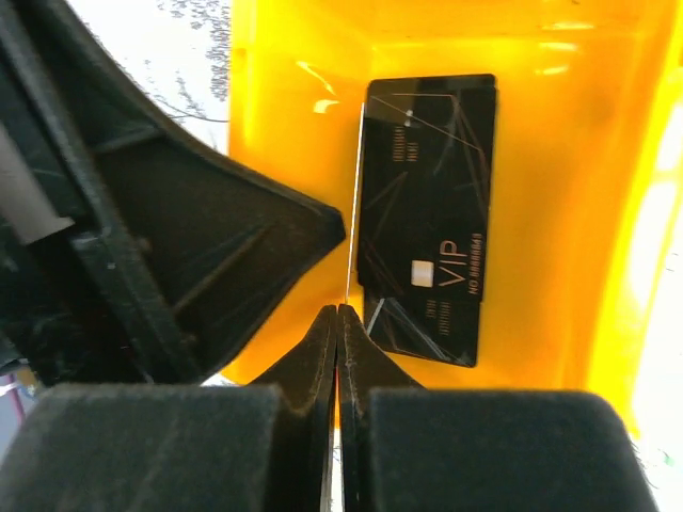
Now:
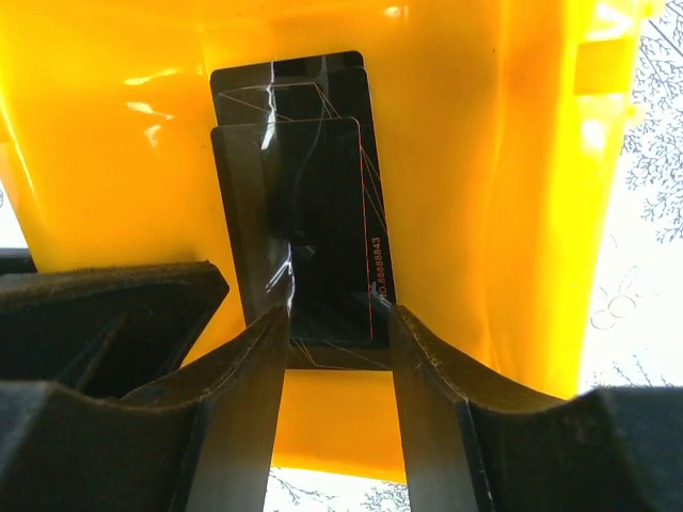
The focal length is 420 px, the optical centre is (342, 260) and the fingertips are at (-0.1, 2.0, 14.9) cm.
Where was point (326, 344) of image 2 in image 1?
[411, 328]
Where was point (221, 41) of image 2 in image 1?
[386, 58]
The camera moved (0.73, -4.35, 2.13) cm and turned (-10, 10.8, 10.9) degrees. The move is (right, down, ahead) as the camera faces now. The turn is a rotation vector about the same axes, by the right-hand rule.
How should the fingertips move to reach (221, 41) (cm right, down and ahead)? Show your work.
In image 1: (386, 58)
Lens distortion: small
Without the rotation = (386, 58) rotated by (10, -10.8, -10.9) degrees = (256, -41)
Parallax in y = -41 - 41 = -82 px
Pixels from centre = -41 - 260 = -301 px
Depth = (focal length * move down - pixels from centre * move ahead) / parallax = (420 * (-4.35) - (-301) * 2.13) / (-82) = (-1827 - (-641.13)) / (-82) = -1185.87 / (-82) = 14.5 cm
Right of the camera = (x - centre x) * depth / focal length = (221 - 342) * 14.5 / 420 = -4.2 cm
Down from the camera = (y - centre y) * depth / focal length = (41 - 260) * 14.5 / 420 = -7.6 cm
From the fingertips = (right, down, depth) - fingertips = (-4.2, -7.6, 14.5) - (-0.1, 2.0, 14.9) = (-4.1, -9.6, -0.4) cm
Would the fingertips close on that exact spot? no
